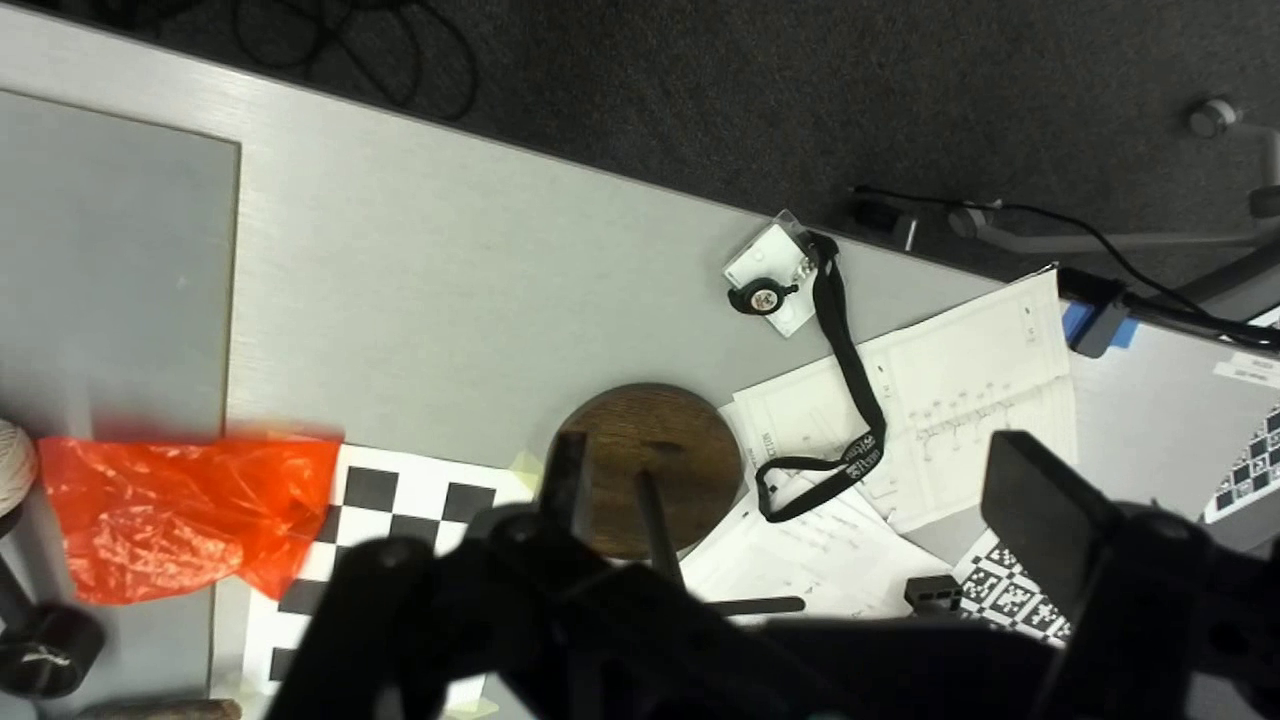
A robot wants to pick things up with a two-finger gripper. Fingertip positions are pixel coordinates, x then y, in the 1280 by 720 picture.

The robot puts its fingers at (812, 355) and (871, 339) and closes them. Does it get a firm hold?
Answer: Yes

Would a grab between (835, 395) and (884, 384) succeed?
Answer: Yes

